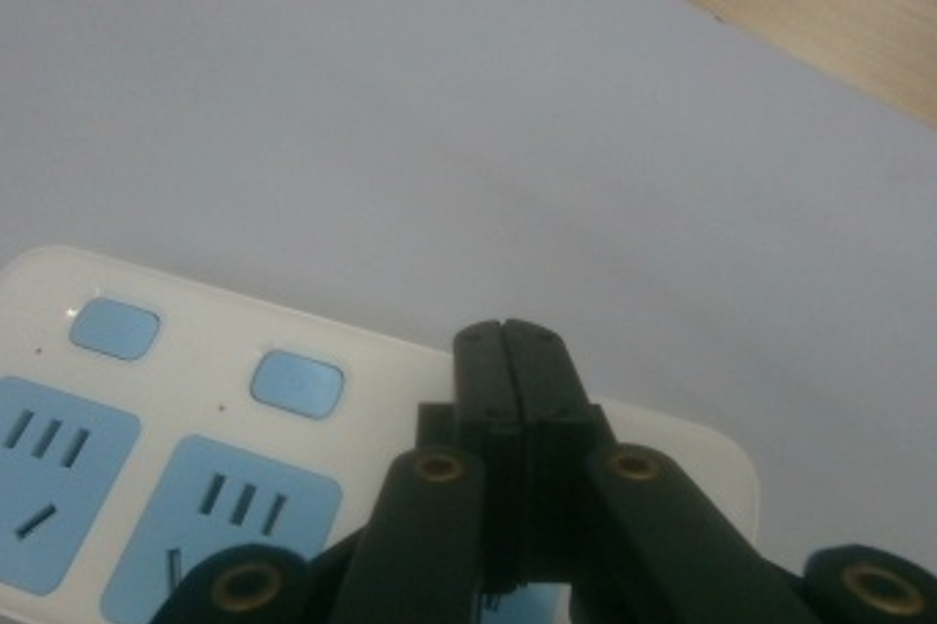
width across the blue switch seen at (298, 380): 1.1 cm
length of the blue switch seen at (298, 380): 1.8 cm
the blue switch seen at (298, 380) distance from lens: 12.1 cm
